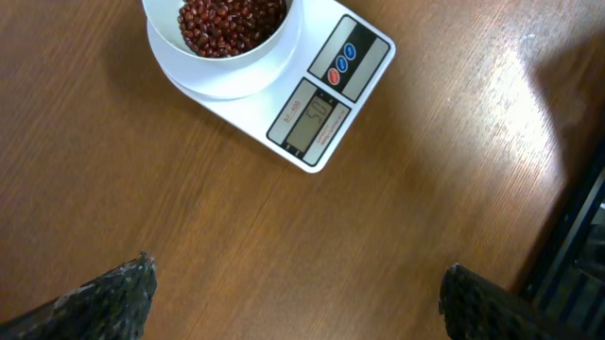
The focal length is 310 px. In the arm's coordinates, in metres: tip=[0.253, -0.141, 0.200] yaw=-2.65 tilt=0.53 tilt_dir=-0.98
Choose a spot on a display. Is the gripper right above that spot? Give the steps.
Display: at (309, 124)
Spot straight below the gripper: (313, 220)
Gap right in the picture ≈ -0.004 m
Gap up in the picture ≈ 0.092 m
Picture right, in the arm's axes = (cos(yaw), sin(yaw)) = (cos(-2.65), sin(-2.65)) = (-0.882, -0.472)
Picture up, in the arm's axes = (-sin(yaw), cos(yaw)) = (0.472, -0.882)
Move = gap right · picture right + gap up · picture up = -0.004 · (-0.882, -0.472) + 0.092 · (0.472, -0.882) = (0.047, -0.079) m
Goal = tip + move = (0.253, -0.141) + (0.047, -0.079) = (0.300, -0.220) m
Length of the move = √(0.047² + (-0.079)²) = 0.092 m
Lined up (within 0.02 m)? 0.092 ≥ 0.02, so no
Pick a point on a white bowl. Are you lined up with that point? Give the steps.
White bowl: at (168, 33)
Spot straight below the gripper: (313, 220)
Gap right in the picture ≈ -0.122 m
Gap up in the picture ≈ 0.160 m
Picture right, in the arm's axes = (cos(yaw), sin(yaw)) = (cos(-2.65), sin(-2.65)) = (-0.882, -0.472)
Picture up, in the arm's axes = (-sin(yaw), cos(yaw)) = (0.472, -0.882)
Move = gap right · picture right + gap up · picture up = -0.122 · (-0.882, -0.472) + 0.160 · (0.472, -0.882) = (0.183, -0.084) m
Goal = tip + move = (0.253, -0.141) + (0.183, -0.084) = (0.436, -0.225) m
Length of the move = √(0.183² + (-0.084)²) = 0.201 m
Lined up (within 0.02 m)? 0.201 ≥ 0.02, so no
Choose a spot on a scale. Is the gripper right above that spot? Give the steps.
Scale: at (290, 98)
Spot straight below the gripper: (313, 220)
Gap right in the picture ≈ -0.022 m
Gap up in the picture ≈ 0.115 m
Picture right, in the arm's axes = (cos(yaw), sin(yaw)) = (cos(-2.65), sin(-2.65)) = (-0.882, -0.472)
Picture up, in the arm's axes = (-sin(yaw), cos(yaw)) = (0.472, -0.882)
Move = gap right · picture right + gap up · picture up = -0.022 · (-0.882, -0.472) + 0.115 · (0.472, -0.882) = (0.074, -0.091) m
Goal = tip + move = (0.253, -0.141) + (0.074, -0.091) = (0.327, -0.232) m
Length of the move = √(0.074² + (-0.091)²) = 0.117 m
Lined up (within 0.02 m)? 0.117 ≥ 0.02, so no
